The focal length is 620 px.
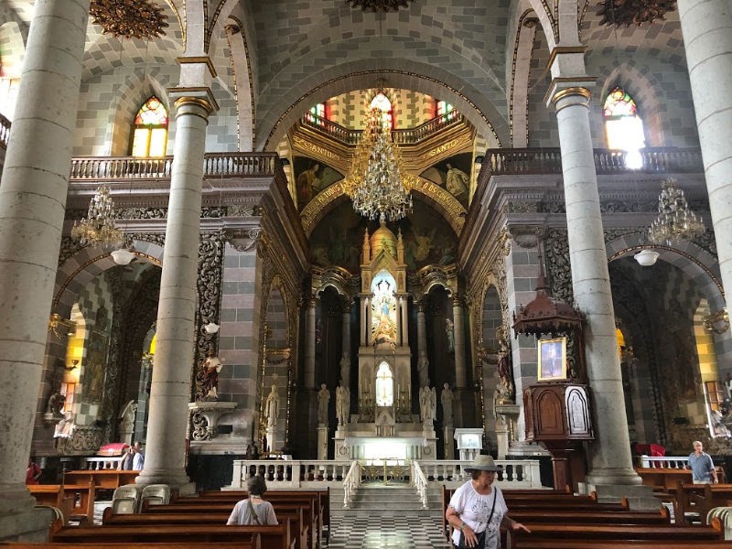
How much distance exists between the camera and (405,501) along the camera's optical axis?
1165 centimetres

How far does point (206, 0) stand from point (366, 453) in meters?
12.7

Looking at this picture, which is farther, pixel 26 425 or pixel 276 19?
pixel 276 19

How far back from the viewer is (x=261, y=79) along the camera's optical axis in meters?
16.3

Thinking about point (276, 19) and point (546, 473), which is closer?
point (546, 473)

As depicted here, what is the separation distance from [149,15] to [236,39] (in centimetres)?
214

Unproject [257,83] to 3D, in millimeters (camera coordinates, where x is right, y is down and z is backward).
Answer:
(-2854, -5022, -16219)

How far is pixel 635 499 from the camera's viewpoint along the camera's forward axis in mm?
8234

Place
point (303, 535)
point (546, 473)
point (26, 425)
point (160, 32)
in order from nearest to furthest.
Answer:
point (26, 425) → point (303, 535) → point (546, 473) → point (160, 32)

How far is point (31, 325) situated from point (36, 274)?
430 mm

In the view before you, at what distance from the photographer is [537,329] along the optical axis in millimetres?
9711

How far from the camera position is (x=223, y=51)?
16.1 meters

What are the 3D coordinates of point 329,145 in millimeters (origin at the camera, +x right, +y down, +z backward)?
(-1377, -4897, -23469)

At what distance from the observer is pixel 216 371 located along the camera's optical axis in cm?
1320

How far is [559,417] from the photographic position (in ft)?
29.1

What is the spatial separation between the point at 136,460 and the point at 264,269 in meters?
5.33

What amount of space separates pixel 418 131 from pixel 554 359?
628 inches

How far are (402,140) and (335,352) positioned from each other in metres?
8.61

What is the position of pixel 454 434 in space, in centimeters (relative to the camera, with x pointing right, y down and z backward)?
(281, 509, -1964)

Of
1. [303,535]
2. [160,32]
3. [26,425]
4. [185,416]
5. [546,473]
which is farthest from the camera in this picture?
[160,32]

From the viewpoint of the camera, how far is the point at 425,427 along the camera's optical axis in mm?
19625

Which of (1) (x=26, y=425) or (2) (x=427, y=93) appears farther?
(2) (x=427, y=93)

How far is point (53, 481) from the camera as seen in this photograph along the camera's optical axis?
14.6m
